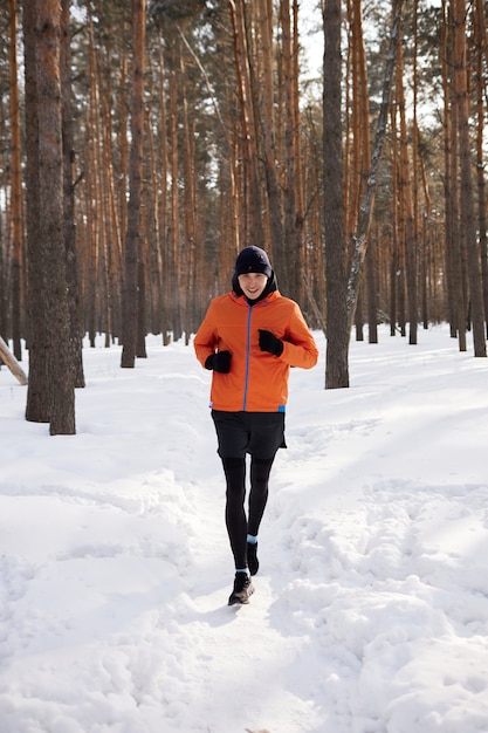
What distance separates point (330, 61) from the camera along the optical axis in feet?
28.4

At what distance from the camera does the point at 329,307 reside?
29.6 ft

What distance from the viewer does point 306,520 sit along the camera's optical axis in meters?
4.04

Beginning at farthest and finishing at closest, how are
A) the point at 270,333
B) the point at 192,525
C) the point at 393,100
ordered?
the point at 393,100 > the point at 192,525 > the point at 270,333

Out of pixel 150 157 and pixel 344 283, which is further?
pixel 150 157

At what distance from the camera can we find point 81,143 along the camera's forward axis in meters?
26.3

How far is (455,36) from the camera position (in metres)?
10.9

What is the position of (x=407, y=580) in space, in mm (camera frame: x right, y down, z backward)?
(917, 1195, -3014)

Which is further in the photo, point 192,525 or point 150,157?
point 150,157

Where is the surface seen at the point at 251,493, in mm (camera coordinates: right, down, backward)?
(45, 806, -3418)

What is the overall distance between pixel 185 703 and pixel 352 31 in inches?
621

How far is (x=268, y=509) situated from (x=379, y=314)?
35.3 meters

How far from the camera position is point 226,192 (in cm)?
3262

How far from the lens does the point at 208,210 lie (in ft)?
136

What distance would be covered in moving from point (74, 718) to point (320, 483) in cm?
300

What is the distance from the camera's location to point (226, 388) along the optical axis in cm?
313

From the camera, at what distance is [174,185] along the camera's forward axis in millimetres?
21344

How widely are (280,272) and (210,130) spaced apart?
14.3m

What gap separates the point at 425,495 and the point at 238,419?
183cm

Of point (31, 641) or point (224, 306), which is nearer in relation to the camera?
point (31, 641)

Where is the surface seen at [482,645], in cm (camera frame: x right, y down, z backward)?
(108, 127, -244)

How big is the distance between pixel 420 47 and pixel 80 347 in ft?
48.3

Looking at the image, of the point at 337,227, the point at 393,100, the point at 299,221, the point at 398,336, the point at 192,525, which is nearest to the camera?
the point at 192,525
